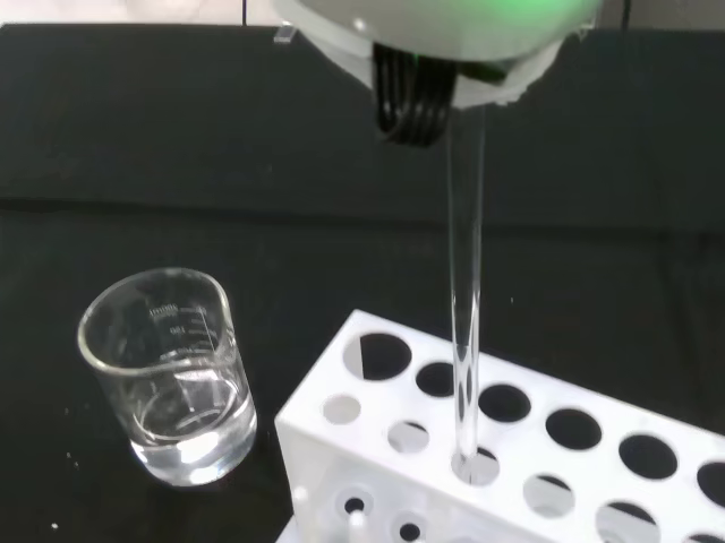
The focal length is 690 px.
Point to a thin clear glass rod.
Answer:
[465, 307]

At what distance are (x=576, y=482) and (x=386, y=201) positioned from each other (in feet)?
1.025

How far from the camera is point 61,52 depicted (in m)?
0.752

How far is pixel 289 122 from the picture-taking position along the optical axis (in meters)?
0.626

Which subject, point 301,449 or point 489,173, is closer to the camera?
point 301,449

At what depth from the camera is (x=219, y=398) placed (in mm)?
335

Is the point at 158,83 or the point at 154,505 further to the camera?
the point at 158,83

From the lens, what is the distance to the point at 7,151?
0.613m

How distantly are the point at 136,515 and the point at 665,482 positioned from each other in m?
0.252

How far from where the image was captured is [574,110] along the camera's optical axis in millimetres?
616

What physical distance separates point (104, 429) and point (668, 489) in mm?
294

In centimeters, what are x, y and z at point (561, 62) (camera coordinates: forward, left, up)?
(68.2, -19.1, 20.6)

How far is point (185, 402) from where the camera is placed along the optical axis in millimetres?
325

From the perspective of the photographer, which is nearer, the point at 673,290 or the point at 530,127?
the point at 673,290

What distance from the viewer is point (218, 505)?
35.7cm

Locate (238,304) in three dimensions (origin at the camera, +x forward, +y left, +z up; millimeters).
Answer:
(461, 85, -22)

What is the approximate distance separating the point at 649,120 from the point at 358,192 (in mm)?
263

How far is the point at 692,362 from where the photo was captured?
0.408m
